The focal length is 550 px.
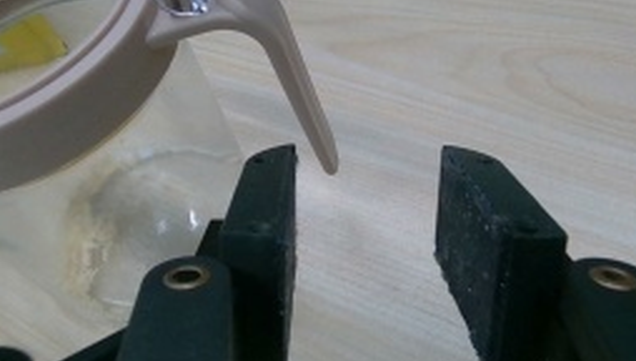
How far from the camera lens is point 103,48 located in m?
0.11

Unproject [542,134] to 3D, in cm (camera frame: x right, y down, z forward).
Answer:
(8.0, -1.7, 19.3)

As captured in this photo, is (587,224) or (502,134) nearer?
(587,224)

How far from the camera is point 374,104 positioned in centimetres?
21.8

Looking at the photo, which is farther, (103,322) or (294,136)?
(294,136)

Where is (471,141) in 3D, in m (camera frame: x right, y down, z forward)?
(0.056, -0.014, 0.198)

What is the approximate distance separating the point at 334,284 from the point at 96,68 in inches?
3.90

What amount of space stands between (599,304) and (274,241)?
0.136 feet

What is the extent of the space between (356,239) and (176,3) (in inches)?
3.85

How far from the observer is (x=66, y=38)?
0.16 metres

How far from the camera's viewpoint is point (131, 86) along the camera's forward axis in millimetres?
120

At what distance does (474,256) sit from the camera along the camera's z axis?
8.5cm

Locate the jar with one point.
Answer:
(93, 181)

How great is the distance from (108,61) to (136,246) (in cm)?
10.0

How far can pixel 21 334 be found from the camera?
18.8 cm

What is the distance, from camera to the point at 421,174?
0.19m

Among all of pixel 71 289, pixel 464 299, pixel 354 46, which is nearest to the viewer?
pixel 464 299

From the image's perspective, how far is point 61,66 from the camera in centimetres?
11.0
